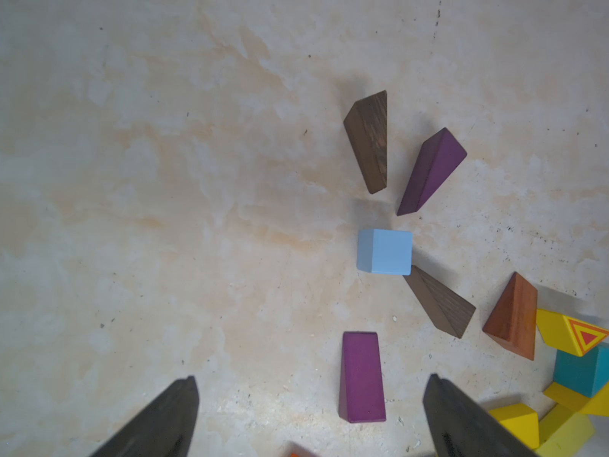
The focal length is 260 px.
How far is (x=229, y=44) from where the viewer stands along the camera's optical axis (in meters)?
0.196

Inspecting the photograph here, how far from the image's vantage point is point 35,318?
6.61 inches

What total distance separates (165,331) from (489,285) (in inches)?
10.50

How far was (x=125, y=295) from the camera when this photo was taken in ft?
0.581

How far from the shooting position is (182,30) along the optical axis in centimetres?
19.1

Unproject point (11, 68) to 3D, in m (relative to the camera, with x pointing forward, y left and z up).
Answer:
(0.173, 0.191, 0.098)

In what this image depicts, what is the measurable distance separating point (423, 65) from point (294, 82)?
0.363 feet

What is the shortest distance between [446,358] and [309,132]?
20.9cm

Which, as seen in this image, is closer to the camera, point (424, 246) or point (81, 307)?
point (81, 307)

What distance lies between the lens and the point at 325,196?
0.203 m

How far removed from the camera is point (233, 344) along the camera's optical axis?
18.7 centimetres

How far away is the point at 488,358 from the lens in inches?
8.67

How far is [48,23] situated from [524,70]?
373mm

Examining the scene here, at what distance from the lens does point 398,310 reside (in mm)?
209

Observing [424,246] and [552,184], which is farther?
[552,184]

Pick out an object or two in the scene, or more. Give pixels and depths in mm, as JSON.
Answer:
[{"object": "purple wedge", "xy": [432, 172], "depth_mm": 188}, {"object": "light-blue cube", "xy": [385, 252], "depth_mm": 178}, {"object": "dark brown wedge", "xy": [440, 302], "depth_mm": 184}]

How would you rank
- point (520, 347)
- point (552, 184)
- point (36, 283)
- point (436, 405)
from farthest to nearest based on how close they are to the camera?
1. point (552, 184)
2. point (520, 347)
3. point (36, 283)
4. point (436, 405)

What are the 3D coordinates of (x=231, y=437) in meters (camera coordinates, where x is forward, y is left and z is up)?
(0.183, 0.054, -0.146)
